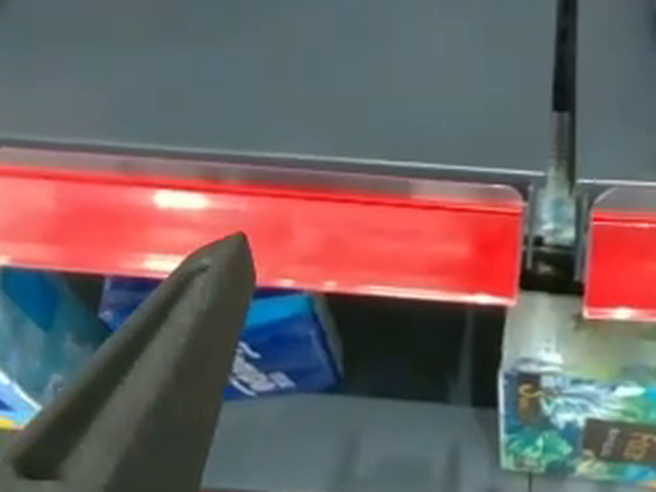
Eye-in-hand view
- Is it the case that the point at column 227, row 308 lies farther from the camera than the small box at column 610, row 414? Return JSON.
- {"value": false}
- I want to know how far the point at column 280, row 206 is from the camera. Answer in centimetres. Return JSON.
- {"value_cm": 26.8}
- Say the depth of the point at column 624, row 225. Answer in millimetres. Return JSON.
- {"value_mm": 245}
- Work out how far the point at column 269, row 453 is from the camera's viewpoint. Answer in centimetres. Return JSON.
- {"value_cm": 67.1}
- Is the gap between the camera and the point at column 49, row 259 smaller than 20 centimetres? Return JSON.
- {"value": false}
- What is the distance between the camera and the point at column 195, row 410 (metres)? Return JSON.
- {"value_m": 0.104}
